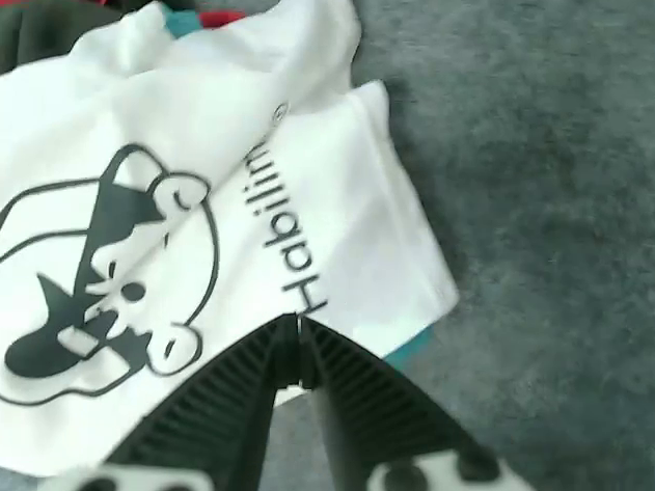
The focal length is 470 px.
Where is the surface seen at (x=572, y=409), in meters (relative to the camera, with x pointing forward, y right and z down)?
(0.254, 0.132, 0.088)

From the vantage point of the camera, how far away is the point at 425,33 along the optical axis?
0.871 feet

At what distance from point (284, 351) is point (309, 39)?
16.1cm

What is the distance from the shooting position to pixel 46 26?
0.654 ft

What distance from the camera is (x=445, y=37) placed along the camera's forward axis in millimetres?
264

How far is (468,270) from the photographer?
0.261 meters

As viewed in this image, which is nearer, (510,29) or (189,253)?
(189,253)

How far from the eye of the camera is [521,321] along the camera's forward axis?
0.257 meters

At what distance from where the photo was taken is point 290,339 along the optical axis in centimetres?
12.1

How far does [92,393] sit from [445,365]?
18.1cm

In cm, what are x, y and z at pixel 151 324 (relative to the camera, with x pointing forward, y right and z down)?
(21.4, -8.1, 3.6)

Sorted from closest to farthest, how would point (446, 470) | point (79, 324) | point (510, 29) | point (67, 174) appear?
point (446, 470) → point (67, 174) → point (79, 324) → point (510, 29)

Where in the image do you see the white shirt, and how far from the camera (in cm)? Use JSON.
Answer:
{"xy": [205, 203], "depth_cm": 20.8}

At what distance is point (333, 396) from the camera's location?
99mm

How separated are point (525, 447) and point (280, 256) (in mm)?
173

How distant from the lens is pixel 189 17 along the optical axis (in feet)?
0.776

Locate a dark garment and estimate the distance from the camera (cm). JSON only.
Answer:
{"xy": [48, 31], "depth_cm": 20.0}

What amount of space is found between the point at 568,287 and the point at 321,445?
163 mm

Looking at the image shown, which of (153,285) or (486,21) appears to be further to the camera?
(486,21)
